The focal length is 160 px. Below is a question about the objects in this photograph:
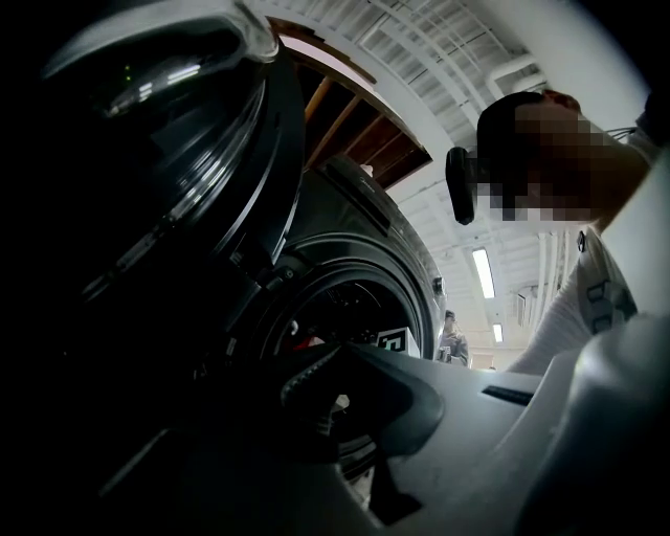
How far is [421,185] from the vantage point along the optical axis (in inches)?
60.46

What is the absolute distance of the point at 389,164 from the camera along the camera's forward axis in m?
1.544

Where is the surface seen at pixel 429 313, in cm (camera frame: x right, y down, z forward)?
(26.0, 12.9, 39.8)

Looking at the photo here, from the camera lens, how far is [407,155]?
138.8 cm

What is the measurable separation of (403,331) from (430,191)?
1.877m

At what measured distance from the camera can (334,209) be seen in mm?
280

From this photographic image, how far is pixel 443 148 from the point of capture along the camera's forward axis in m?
1.102

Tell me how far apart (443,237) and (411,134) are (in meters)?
1.499

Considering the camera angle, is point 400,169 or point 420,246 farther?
point 400,169

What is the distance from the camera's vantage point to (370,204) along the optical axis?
0.329 m

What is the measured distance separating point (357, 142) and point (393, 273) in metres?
1.684

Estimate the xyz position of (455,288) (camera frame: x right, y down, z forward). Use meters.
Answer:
(2.346, 0.406, 2.684)

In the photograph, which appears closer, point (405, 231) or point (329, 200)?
point (329, 200)

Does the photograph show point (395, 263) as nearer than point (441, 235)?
Yes

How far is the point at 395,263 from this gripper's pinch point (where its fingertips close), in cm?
26.7

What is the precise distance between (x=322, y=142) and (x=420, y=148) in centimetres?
95.9

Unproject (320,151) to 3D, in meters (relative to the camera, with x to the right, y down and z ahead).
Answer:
(-0.182, -1.273, 1.478)

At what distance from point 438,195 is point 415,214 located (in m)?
0.417

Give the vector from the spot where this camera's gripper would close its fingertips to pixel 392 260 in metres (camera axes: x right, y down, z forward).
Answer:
(0.112, -0.071, 0.225)

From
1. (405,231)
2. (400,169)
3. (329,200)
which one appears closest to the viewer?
(329,200)

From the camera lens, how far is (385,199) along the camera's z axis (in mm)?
364

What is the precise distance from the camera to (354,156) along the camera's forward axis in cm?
152.0

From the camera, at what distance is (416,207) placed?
193.8 cm

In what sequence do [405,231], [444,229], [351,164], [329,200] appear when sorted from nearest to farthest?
[329,200], [351,164], [405,231], [444,229]

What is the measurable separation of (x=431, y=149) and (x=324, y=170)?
1.599 meters
